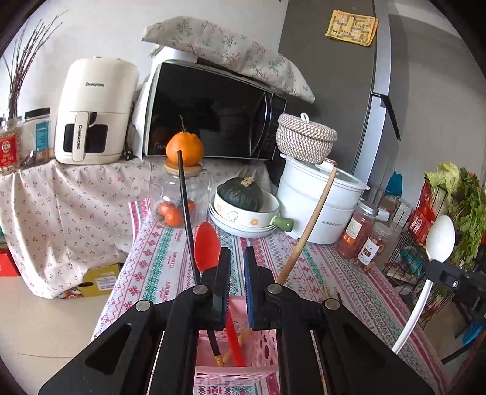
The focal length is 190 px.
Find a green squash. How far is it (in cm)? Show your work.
Position in the image: (240, 192)
Opposite edges: (218, 194), (263, 194)
Span in pixels = 263 − 218 = 45 px
True span ≈ 10.0 cm
Depth = focal length × true span / span in pixels = 190 × 10.0 / 45 = 42.2 cm
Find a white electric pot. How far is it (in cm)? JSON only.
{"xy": [302, 181], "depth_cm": 40.6}
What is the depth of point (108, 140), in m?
0.390
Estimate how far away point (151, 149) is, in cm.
42.0
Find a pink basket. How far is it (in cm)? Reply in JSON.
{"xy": [258, 348], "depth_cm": 14.8}
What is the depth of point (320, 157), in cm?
45.7
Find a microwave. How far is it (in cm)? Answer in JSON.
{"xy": [233, 113], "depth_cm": 51.4}
